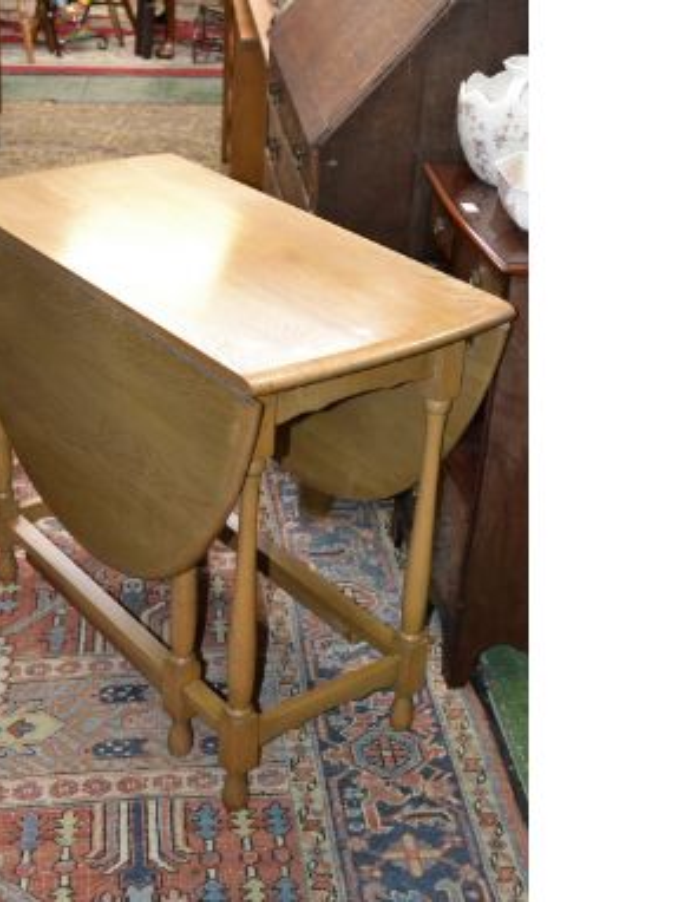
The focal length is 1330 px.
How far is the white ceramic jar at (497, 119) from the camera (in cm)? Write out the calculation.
Edges: (494, 72), (493, 185)
Actual size ≈ 20.4 cm
Size in pixels = √((494 - 493)² + (185 - 72)²) = 113 px
Distance = focal length × actual size / size in pixels = 1330 × 20.4 / 113 = 240.1 cm
